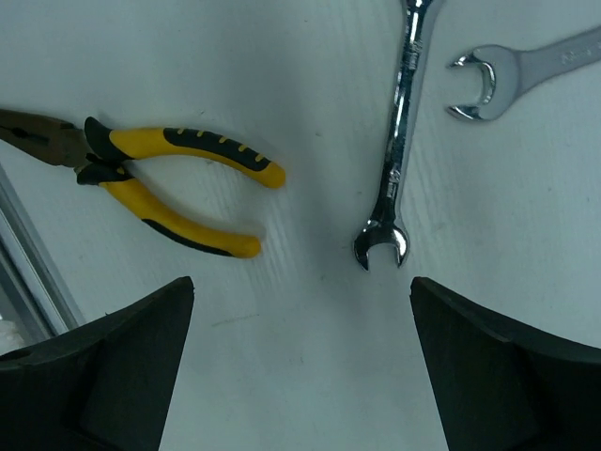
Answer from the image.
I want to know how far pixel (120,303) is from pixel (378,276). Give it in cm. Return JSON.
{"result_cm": 14.5}

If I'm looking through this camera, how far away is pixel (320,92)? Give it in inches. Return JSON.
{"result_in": 6.6}

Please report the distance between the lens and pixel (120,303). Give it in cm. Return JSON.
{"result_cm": 20.8}

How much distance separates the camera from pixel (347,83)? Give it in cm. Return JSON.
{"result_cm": 16.6}

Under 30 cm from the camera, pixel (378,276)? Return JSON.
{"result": true}

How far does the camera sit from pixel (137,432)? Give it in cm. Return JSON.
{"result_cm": 9.8}

